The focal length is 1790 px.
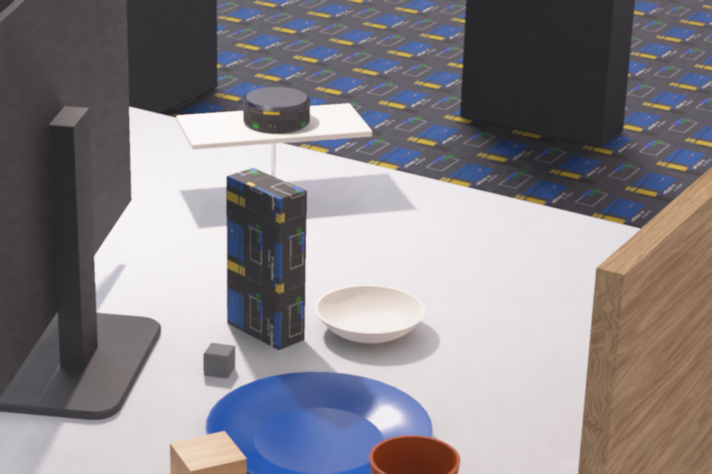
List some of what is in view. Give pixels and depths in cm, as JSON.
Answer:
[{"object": "cube", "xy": [219, 360], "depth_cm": 185.7}, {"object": "box", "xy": [266, 257], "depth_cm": 189.6}]

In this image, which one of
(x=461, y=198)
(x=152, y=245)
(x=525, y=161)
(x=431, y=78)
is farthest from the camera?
(x=431, y=78)

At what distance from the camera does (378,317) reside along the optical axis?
6.549 ft

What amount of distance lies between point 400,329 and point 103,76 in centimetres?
42.2

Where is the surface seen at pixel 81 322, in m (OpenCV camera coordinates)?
(-0.281, 0.088, 1.828)

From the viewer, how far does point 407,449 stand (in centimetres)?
157.2

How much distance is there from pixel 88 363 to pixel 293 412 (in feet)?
0.762

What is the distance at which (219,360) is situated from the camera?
6.091 feet

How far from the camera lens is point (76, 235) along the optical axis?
1.789 metres

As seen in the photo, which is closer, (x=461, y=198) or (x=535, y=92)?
(x=461, y=198)

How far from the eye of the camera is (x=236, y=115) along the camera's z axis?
89.89 inches

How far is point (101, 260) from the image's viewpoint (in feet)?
6.976

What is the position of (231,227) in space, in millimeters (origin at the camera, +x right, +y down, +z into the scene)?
(-135, -10, 1928)

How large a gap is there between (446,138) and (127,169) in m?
2.260

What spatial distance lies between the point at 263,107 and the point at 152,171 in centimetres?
24.9

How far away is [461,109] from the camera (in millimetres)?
4400

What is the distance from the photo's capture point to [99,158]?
1946 mm

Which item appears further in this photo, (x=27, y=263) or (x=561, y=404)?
(x=561, y=404)
